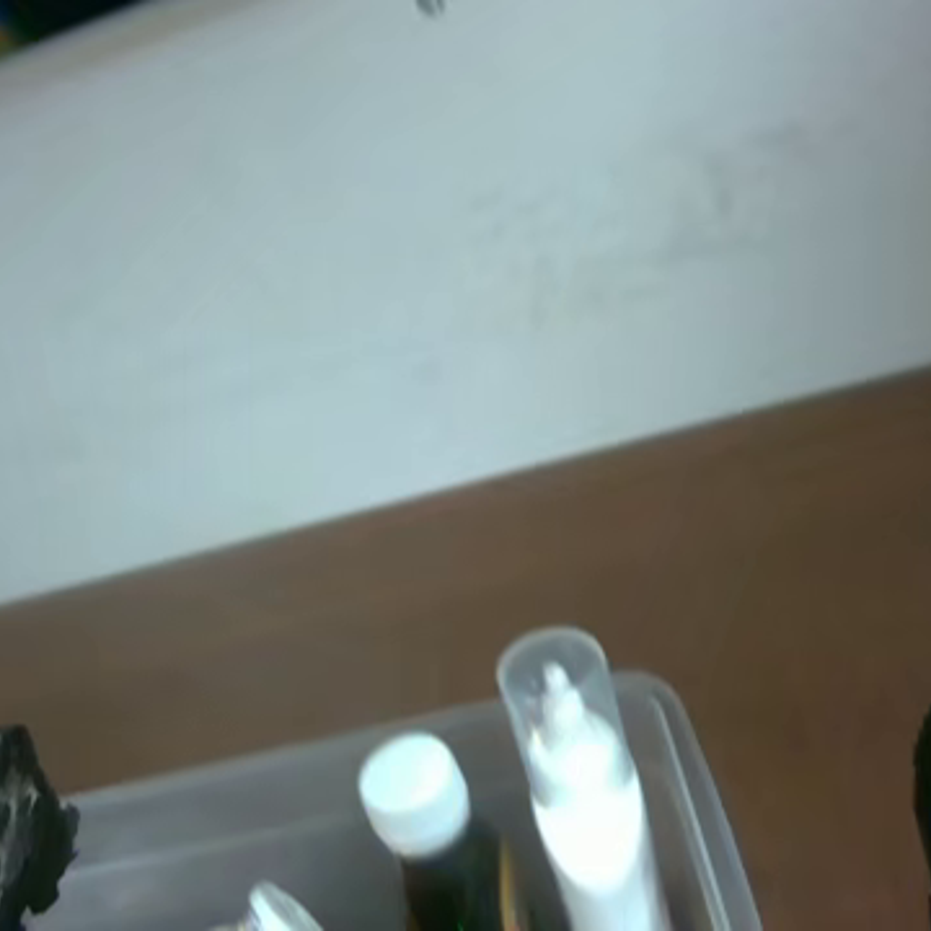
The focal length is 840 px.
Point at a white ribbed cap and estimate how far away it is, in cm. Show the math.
Location: (415, 792)
Edge pixels: (388, 744), (442, 850)
Apparent size = √((442 - 388)² + (850 - 744)²) = 119 px
Real size ≈ 3.4 cm
Distance = focal length · real size / apparent size = 840 · 3.4 / 119 = 24.0 cm
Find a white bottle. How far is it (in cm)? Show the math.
Location: (552, 668)
Edge pixels: (533, 799), (636, 772)
Apparent size = √((636 - 533)² + (799 - 772)²) = 106 px
Real size ≈ 3.0 cm
Distance = focal length · real size / apparent size = 840 · 3.0 / 106 = 23.8 cm
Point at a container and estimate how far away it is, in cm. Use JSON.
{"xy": [208, 828], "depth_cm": 31.4}
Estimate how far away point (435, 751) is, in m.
0.251
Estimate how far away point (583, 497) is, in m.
0.605
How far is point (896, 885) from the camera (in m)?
0.292
